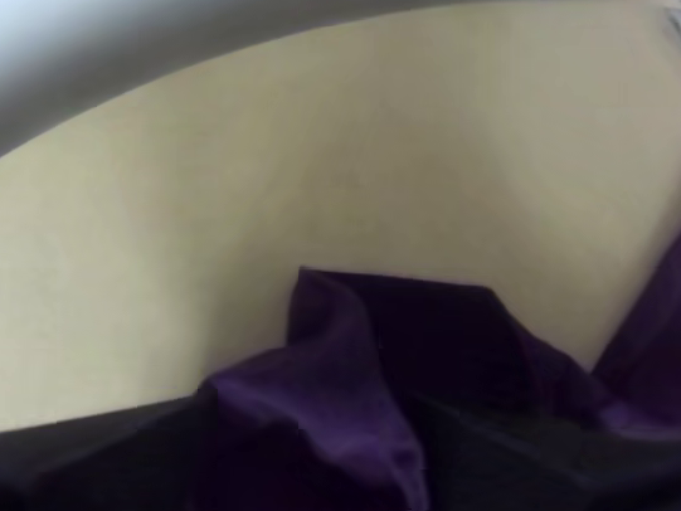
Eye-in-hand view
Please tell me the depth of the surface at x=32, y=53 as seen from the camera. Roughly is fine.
26 centimeters

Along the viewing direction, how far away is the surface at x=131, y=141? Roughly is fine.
15 centimeters

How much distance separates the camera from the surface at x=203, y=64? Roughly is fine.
16 centimeters

